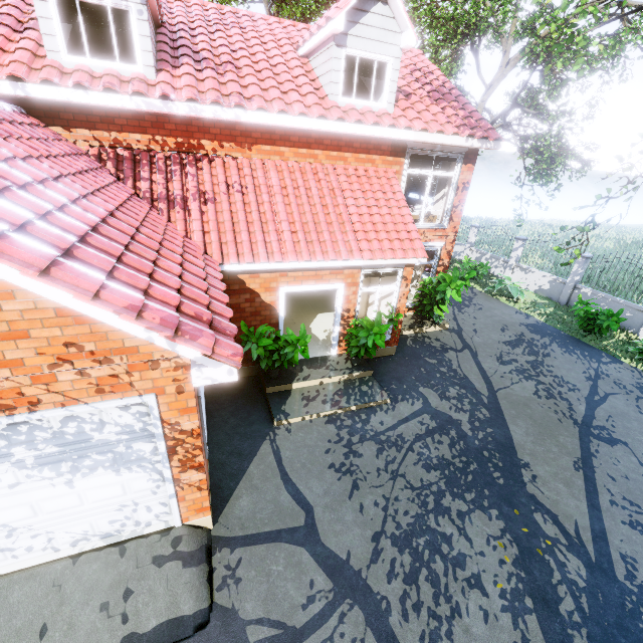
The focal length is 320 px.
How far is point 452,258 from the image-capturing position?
21.3 meters

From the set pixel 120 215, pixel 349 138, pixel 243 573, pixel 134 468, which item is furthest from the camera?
pixel 349 138

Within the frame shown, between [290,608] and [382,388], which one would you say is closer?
[290,608]

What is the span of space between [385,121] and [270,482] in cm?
917

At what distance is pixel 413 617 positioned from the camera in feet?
14.5

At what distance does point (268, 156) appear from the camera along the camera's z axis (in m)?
8.48

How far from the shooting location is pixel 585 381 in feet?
32.4

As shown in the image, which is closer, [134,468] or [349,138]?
[134,468]

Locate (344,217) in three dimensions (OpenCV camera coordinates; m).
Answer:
(0.59, -2.72, 8.41)

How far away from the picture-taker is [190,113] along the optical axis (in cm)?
702

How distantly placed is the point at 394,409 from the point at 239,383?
13.4 ft

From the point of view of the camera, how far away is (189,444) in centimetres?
432

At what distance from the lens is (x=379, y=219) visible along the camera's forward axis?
8.73 meters

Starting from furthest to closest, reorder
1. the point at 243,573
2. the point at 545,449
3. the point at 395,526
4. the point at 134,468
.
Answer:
the point at 545,449, the point at 395,526, the point at 243,573, the point at 134,468

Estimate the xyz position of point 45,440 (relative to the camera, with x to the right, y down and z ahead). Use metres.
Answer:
(-3.19, 1.38, 3.72)

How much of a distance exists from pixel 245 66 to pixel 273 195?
3.44 metres

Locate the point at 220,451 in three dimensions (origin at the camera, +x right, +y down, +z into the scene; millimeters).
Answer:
(-2075, 2673, 6605)

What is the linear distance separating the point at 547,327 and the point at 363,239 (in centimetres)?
985

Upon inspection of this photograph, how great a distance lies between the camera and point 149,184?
7.19 metres

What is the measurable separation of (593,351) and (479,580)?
10468 millimetres

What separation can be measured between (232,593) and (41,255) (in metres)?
4.85

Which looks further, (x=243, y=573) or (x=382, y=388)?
(x=382, y=388)

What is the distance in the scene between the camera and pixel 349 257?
316 inches
